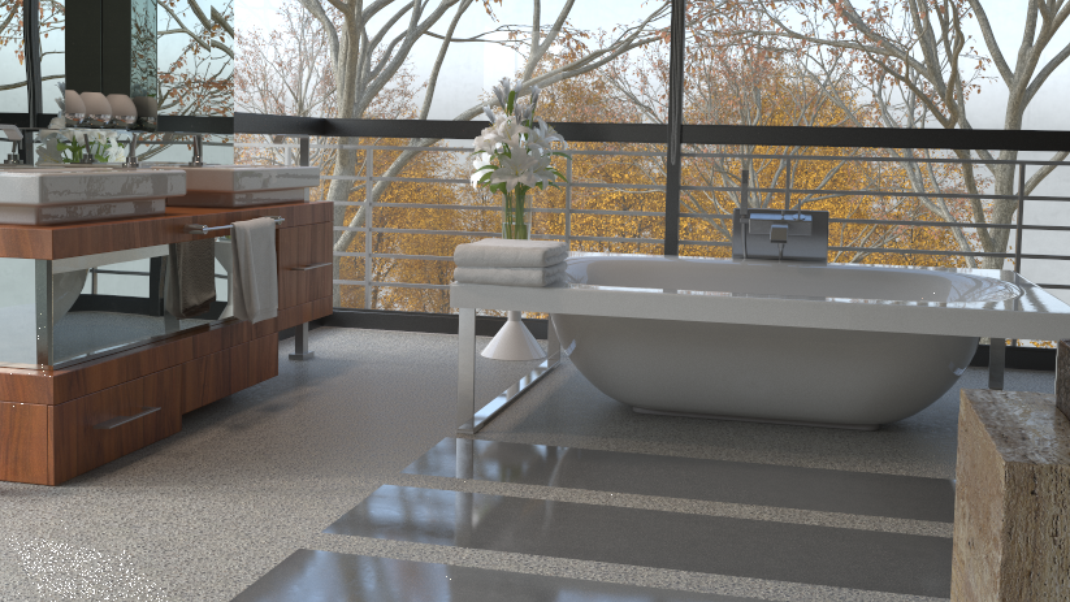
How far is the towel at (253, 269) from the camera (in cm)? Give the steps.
Opposite edges: (253, 218), (259, 321)
Physical size ≈ 36.4 cm
Size in the image = √((259 - 253)² + (321 - 218)²) = 103 px
Focal length ≈ 1150 px
Distance from the camera = focal length · physical size / size in the image = 1150 · 36.4 / 103 = 406.4 cm
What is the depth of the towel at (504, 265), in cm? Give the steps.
Opposite edges: (454, 260), (566, 264)
Physical size ≈ 38.0 cm
Size in the image = √((566 - 454)² + (264 - 260)²) = 112 px
Distance from the camera = focal length · physical size / size in the image = 1150 · 38.0 / 112 = 390.2 cm
